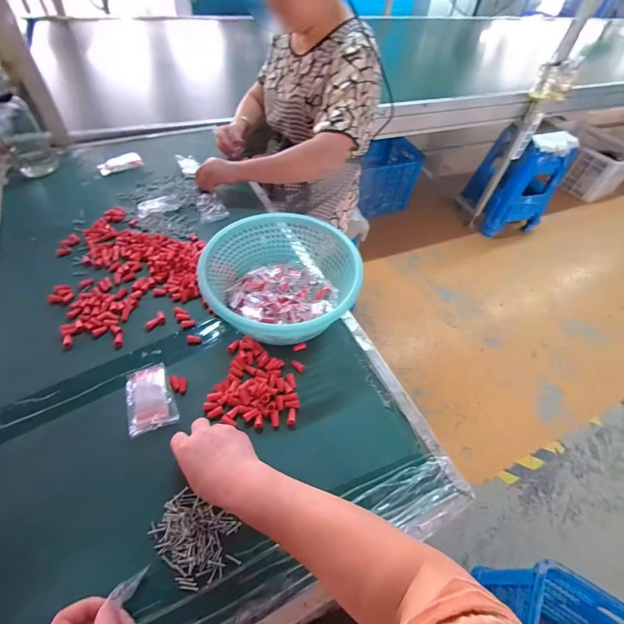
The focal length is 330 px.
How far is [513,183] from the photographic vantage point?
191.2 centimetres

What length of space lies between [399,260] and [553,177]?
3.172 ft

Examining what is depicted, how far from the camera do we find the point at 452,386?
1467mm

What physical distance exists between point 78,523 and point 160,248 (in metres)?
0.498

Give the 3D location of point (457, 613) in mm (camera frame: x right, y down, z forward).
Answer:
(100, 207, 229)

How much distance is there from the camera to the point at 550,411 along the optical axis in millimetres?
1398

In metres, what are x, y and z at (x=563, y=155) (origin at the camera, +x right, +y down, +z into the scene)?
(1.358, -0.843, 1.798)

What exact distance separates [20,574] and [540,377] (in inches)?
68.55

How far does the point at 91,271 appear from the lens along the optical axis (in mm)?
668

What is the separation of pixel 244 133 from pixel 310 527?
41.58 inches

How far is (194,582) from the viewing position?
379 millimetres

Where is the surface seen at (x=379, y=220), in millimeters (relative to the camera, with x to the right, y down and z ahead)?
(441, -596, 2174)

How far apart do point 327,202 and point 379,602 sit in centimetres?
94.7

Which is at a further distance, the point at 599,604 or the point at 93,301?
the point at 599,604

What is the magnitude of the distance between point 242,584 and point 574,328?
6.096 feet

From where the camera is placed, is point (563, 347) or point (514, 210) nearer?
point (563, 347)

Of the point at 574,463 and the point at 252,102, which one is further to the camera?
the point at 574,463

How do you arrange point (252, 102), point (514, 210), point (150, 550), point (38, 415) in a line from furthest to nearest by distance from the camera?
1. point (514, 210)
2. point (252, 102)
3. point (38, 415)
4. point (150, 550)

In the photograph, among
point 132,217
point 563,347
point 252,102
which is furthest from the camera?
point 563,347

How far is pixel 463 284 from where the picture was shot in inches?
75.72

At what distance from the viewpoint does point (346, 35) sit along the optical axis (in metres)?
0.782

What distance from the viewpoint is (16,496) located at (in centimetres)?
42.7

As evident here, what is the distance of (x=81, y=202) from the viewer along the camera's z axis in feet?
2.671
